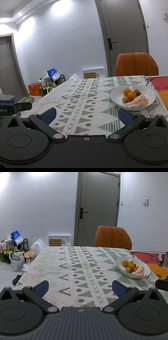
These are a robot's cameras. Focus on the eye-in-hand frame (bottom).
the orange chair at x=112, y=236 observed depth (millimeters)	1032
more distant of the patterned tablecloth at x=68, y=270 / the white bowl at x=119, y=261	white bowl
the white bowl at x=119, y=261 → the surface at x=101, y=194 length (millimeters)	1653
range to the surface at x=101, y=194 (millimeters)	1586
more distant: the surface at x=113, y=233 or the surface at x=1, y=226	surface at x=1, y=226
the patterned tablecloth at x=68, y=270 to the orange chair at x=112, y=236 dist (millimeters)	769
